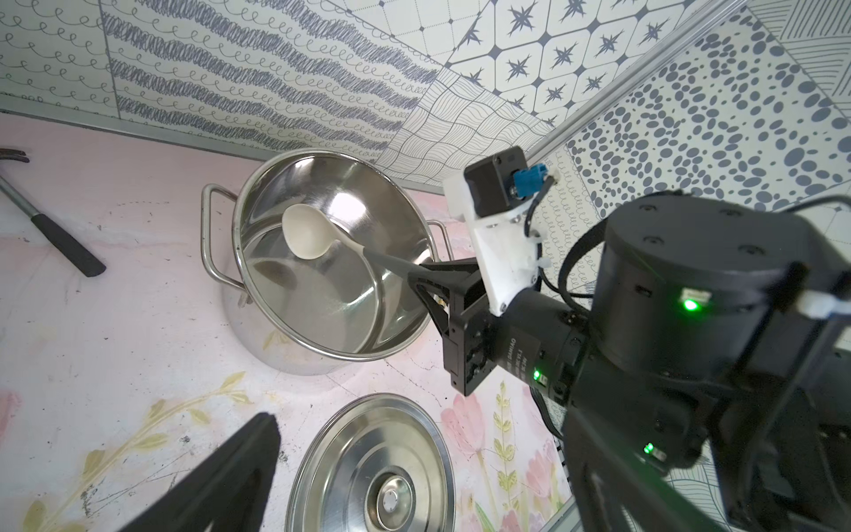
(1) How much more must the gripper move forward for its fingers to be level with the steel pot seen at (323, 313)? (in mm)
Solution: 331 mm
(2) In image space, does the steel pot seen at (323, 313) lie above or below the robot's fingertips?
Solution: above
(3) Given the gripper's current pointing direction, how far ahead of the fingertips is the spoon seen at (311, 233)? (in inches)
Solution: 13.2 in
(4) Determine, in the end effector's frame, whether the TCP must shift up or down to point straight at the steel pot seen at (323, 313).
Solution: down
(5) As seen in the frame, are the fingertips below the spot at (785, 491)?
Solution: no
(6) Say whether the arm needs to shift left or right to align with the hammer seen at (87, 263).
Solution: left
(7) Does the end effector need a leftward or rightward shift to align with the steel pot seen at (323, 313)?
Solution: left
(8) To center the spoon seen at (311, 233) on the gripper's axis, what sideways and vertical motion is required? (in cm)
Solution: left by 15.5 cm, then down by 7.5 cm
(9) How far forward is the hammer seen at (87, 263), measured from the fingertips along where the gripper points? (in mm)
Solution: 235 mm
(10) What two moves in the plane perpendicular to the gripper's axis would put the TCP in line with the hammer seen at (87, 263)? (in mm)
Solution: left by 375 mm, then down by 67 mm
